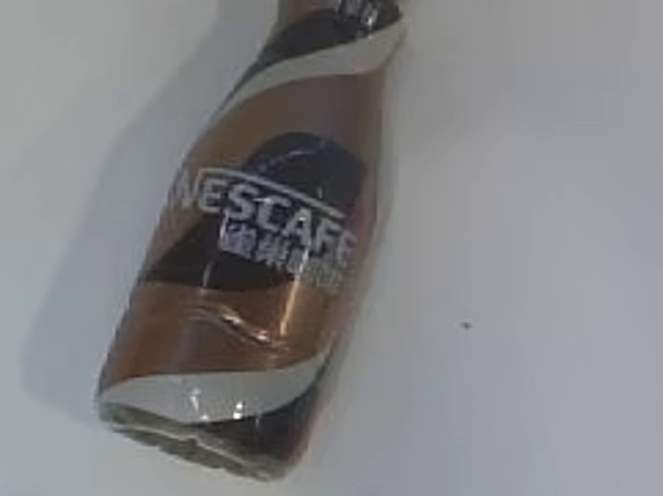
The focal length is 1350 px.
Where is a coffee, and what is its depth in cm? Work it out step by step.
Position in the image: (259, 216)
Edge pixels: (193, 143), (379, 213)
Span in the image = sqrt((379 - 193)^2 + (213 - 143)^2) = 199 px
Real span ≈ 5.4 cm
Distance from the camera = focal length * real span / span in the image = 1350 * 5.4 / 199 = 36.6 cm
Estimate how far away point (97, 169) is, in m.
0.405
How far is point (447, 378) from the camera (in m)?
0.408
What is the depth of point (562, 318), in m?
0.417
